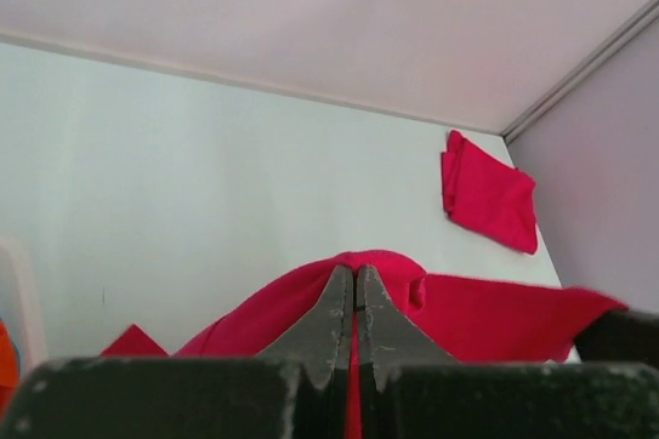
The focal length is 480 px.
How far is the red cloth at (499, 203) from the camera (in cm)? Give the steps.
Physical size ≈ 23.0 cm
Opposite edges: (442, 168), (535, 226)
Apparent size = √((535 − 442)² + (226 − 168)²) = 110 px
Depth = focal length × physical size ÷ apparent size = 480 × 23.0 ÷ 110 = 100.4 cm
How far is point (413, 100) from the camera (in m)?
1.020
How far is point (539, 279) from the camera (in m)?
0.974
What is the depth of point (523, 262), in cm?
97.6
